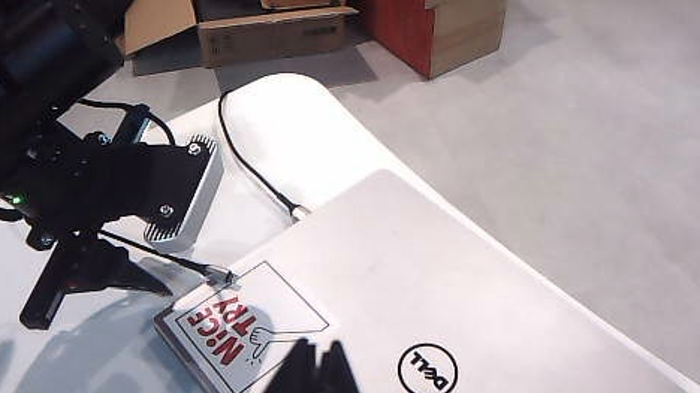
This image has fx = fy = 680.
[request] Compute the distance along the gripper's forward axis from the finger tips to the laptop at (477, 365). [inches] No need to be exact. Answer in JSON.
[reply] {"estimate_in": 9}
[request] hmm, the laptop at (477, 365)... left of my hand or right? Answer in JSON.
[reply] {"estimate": "right"}
